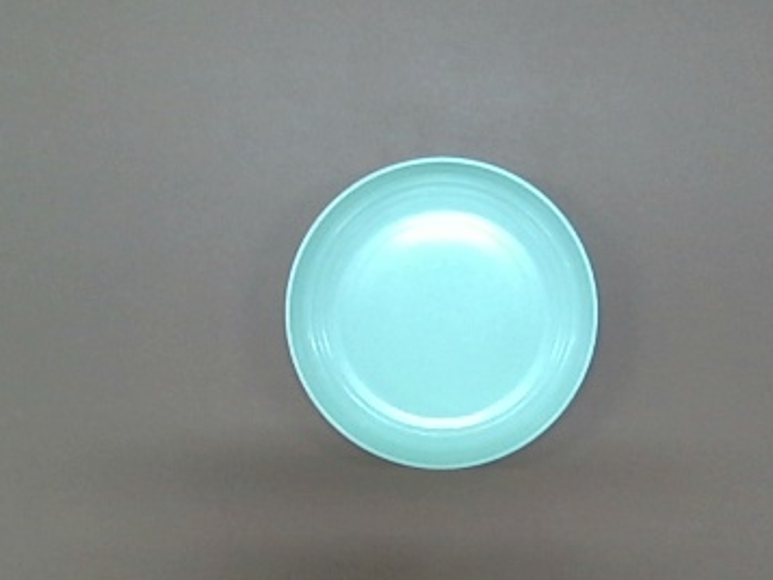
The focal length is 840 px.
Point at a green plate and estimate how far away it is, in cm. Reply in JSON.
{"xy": [440, 306], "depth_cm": 55.1}
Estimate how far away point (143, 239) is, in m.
0.547
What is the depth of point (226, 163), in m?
0.541
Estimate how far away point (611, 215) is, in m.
0.549
